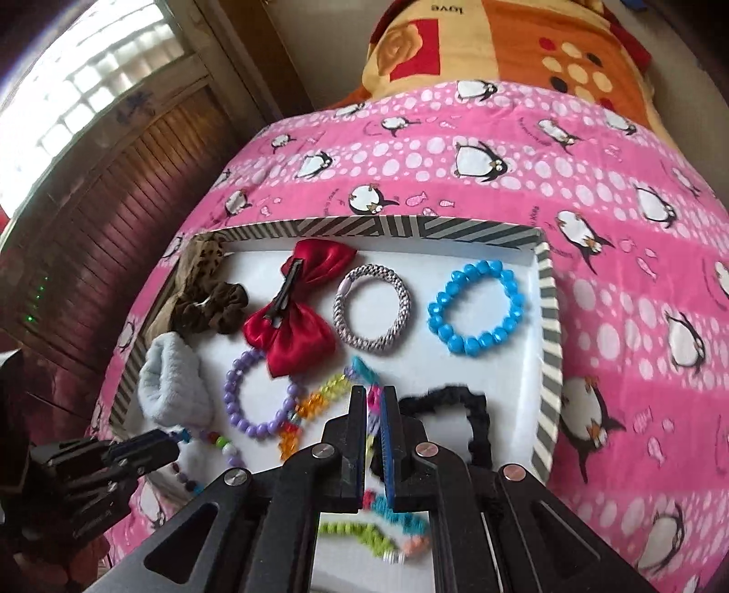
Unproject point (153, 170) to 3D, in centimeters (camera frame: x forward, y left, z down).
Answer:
(36.4, 41.3, -29.6)

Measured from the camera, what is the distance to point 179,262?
0.764 feet

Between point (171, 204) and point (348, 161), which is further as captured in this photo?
point (171, 204)

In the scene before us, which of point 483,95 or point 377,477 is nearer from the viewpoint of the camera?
point 377,477

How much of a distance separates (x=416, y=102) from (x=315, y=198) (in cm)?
19.5

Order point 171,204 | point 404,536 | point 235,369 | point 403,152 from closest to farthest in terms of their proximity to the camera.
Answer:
point 404,536 → point 235,369 → point 403,152 → point 171,204

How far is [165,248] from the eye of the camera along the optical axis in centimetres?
45.0

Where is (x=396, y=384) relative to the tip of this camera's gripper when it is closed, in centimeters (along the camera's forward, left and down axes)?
(3.2, -1.6, -0.1)

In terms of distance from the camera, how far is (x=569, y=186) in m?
0.18

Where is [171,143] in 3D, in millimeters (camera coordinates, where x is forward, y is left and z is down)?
(373, 392, -363)

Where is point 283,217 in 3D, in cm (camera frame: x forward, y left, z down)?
(28.0, 9.0, -11.4)

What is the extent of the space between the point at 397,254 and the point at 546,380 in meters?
0.14

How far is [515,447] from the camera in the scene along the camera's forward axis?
0.12 meters

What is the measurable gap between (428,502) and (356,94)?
0.61 m

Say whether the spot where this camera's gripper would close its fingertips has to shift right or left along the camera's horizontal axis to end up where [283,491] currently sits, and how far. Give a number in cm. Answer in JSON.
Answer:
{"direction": "left", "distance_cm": 2.2}

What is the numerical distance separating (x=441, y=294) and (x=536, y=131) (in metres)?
0.23

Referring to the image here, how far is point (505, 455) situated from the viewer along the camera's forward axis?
0.409 feet

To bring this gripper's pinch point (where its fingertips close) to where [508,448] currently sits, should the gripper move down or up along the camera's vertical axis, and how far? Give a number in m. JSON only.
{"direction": "down", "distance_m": 0.030}

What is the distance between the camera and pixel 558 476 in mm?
110

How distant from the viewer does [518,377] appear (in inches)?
5.58

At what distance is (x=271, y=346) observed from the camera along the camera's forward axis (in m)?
0.18

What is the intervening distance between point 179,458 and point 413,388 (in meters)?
0.20

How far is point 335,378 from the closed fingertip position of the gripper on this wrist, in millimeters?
45

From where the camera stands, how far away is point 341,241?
0.692 feet

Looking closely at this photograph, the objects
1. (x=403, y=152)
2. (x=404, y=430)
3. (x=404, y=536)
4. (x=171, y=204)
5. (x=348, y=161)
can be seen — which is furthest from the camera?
(x=171, y=204)

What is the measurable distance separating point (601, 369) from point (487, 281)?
97 mm

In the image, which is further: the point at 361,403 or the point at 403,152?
the point at 403,152
